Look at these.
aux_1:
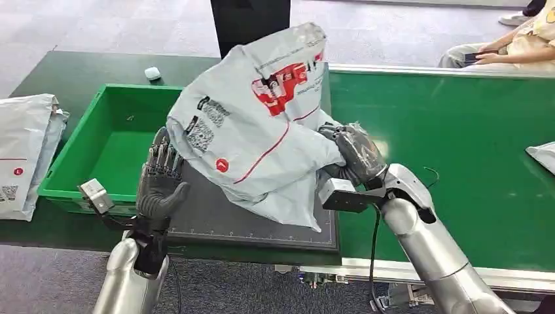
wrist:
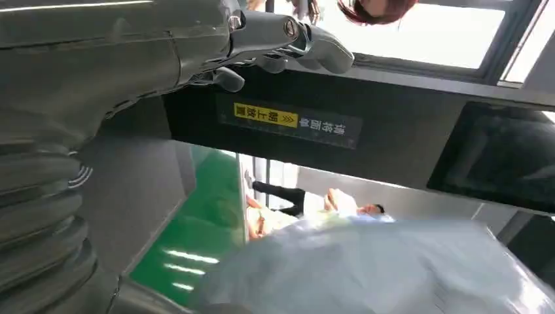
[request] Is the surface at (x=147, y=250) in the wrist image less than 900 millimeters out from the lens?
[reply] yes
